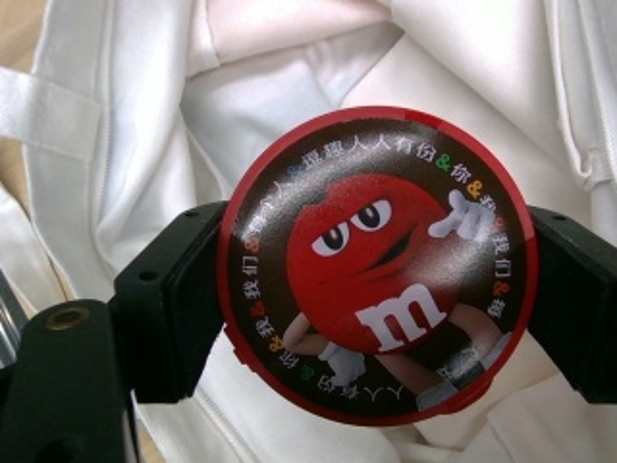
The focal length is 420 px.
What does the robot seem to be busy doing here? Moving a round container over a white bag
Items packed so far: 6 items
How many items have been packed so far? 6 items
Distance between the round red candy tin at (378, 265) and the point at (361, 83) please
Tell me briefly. It comes to 17.1 cm.
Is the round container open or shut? The round container is shut.
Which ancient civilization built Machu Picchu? The Inca
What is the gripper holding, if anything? It is holding a round red container with a cartoon candy character on it.
